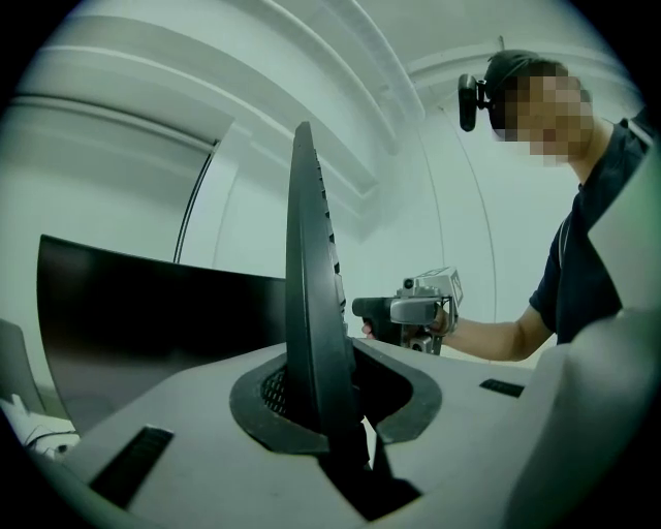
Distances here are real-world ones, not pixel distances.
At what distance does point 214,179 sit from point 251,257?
29.1 centimetres

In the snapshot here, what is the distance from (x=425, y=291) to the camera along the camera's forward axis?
206 mm

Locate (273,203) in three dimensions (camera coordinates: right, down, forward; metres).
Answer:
(-0.240, -0.254, 0.601)

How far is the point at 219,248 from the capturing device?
1.407 ft

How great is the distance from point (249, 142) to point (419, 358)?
76.1cm

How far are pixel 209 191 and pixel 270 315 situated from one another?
41.2cm

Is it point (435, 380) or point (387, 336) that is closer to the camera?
point (435, 380)

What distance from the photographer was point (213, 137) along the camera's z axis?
0.449 m

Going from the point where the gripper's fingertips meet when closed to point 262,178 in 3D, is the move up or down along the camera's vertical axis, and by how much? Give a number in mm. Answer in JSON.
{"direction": "up", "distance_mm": 404}

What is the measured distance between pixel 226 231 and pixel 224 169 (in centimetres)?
21.1

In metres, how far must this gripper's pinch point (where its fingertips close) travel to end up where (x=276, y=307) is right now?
0.284

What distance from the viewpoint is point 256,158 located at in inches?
20.79

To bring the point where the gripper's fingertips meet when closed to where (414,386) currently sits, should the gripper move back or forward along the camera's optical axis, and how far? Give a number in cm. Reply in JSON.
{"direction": "back", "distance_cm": 5.8}

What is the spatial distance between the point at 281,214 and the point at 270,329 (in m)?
0.477

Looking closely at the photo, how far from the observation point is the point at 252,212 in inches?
20.73

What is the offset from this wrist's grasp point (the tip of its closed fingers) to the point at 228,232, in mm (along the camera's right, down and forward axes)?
(-344, -156, 345)

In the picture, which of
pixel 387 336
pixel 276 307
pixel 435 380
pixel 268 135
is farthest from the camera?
pixel 268 135

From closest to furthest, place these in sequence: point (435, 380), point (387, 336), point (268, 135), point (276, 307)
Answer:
point (435, 380), point (387, 336), point (276, 307), point (268, 135)

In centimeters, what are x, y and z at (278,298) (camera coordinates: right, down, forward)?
(-12.7, 8.2, 35.9)

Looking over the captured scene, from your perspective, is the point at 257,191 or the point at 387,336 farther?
the point at 257,191

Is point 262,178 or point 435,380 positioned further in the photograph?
point 262,178

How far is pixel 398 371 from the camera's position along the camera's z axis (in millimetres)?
63

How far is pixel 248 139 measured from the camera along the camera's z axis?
47.0cm

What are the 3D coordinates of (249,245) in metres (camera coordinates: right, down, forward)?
(-0.289, -0.066, 0.514)

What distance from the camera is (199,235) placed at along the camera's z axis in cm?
36.4

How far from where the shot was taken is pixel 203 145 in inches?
17.81

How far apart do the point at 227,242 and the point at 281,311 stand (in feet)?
0.981
